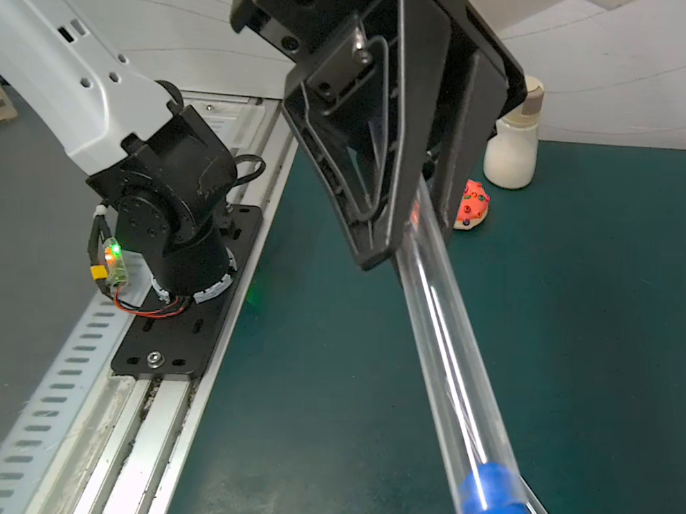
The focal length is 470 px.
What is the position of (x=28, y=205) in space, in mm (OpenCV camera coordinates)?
(-324, -48, 605)

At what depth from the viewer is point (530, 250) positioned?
497mm

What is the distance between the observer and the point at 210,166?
40.7cm

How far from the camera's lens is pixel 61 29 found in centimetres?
35.6

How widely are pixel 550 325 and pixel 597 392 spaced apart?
0.077m

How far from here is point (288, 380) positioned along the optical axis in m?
0.417

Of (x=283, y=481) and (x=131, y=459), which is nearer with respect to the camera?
(x=283, y=481)

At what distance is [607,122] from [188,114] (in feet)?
1.791

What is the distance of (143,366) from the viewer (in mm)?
431

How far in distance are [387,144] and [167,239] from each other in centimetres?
30.0

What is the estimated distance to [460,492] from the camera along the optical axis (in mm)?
108

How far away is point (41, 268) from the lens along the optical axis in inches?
21.05

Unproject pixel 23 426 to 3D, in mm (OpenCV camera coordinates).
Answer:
(-233, 123, 416)

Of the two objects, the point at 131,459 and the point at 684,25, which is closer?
the point at 131,459

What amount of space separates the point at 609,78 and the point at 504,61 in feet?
1.705

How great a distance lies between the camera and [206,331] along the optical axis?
1.472 feet

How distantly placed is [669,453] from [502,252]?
251mm

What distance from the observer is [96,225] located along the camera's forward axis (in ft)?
1.714

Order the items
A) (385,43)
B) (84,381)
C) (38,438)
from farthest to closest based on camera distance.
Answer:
1. (84,381)
2. (38,438)
3. (385,43)

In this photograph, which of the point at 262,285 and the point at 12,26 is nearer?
the point at 12,26

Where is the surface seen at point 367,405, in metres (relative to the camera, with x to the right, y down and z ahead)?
(0.023, 0.116, 0.390)

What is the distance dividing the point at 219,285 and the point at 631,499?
1.304ft

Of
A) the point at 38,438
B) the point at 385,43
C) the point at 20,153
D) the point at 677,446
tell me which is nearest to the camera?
the point at 385,43
